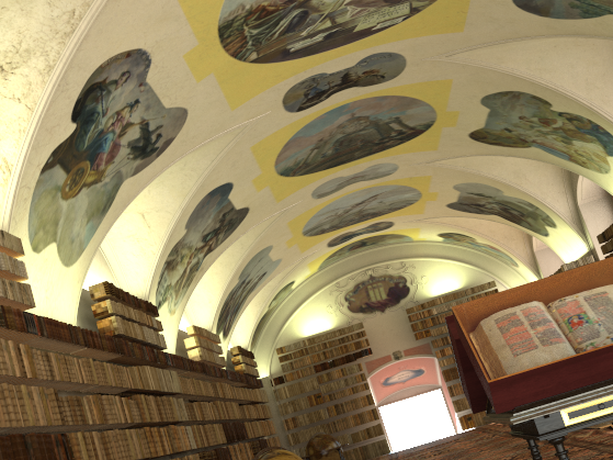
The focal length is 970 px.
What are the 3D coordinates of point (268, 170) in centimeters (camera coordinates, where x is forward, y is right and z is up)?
(2180, -87, 133)

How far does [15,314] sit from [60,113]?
2824 mm

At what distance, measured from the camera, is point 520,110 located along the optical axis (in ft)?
69.3

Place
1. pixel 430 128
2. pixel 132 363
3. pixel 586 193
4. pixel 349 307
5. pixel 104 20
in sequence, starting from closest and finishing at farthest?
pixel 104 20, pixel 132 363, pixel 430 128, pixel 586 193, pixel 349 307

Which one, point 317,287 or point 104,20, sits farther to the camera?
point 317,287

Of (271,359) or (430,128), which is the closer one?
(430,128)

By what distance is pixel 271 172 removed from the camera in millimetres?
22104

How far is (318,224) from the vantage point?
98.2 feet

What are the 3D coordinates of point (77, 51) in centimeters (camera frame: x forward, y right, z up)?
(1172, -280, 219)

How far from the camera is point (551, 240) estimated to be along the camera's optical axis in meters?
30.4

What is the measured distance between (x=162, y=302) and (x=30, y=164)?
30.8 feet

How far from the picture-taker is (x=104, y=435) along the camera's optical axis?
13094mm

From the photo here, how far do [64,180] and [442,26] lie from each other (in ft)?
23.5

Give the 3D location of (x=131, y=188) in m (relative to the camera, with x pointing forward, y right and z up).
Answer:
(16.25, -2.96, 0.71)

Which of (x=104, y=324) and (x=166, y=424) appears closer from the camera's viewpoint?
(x=104, y=324)

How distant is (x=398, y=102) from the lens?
20.7 m

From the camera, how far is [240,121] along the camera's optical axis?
1794 cm

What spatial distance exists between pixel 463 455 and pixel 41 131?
1374cm

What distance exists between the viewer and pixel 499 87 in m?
19.9

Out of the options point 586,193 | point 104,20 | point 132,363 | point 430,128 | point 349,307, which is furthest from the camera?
point 349,307

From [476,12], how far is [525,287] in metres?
10.6

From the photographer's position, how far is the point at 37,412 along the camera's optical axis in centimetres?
1081

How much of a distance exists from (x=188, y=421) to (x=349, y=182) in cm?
941
